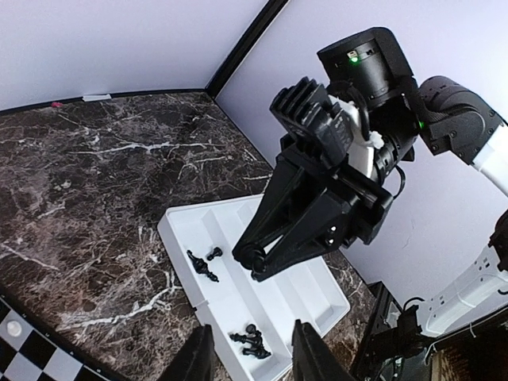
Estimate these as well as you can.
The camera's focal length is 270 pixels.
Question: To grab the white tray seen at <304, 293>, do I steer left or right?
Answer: Right.

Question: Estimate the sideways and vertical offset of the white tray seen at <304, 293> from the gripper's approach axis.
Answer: Right: 10.0 cm, then down: 27.2 cm.

